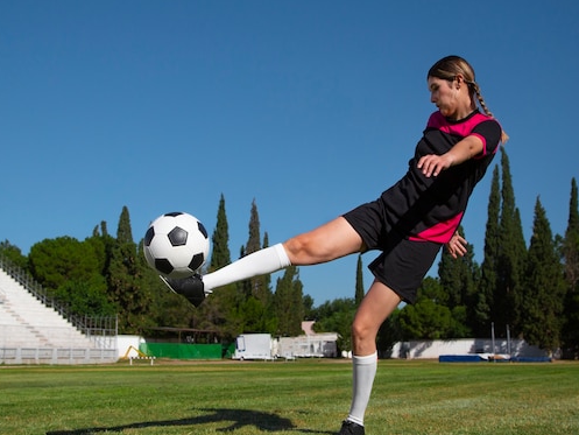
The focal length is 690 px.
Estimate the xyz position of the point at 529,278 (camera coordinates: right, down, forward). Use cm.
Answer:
(2323, 588, 6774)

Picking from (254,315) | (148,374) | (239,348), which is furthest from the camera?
(254,315)

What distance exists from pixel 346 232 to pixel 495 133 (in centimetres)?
123

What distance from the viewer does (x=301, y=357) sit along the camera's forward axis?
259 ft

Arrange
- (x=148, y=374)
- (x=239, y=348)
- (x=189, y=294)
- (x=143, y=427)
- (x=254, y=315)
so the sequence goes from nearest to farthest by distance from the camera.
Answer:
1. (x=189, y=294)
2. (x=143, y=427)
3. (x=148, y=374)
4. (x=239, y=348)
5. (x=254, y=315)

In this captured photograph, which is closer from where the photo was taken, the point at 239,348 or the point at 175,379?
the point at 175,379

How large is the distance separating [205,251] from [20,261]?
243ft

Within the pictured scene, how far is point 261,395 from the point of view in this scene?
10034 millimetres

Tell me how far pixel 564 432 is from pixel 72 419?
4248mm

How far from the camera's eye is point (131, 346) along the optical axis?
5079 cm

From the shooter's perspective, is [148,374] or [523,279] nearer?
[148,374]

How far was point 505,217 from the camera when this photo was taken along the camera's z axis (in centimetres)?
7456

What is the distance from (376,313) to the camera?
4976mm

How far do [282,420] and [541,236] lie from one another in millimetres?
66180

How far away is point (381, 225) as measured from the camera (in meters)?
5.00

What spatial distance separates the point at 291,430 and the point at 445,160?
2.40 m

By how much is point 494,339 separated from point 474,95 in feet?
231

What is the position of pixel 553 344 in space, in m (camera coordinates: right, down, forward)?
(25.05, 12.05, 66.36)

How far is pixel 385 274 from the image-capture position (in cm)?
496

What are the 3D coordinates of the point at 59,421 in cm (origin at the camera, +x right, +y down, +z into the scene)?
(-208, 185, 617)

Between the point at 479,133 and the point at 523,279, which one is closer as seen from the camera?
the point at 479,133

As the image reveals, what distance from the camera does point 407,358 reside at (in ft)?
254

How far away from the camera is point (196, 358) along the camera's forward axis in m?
57.3
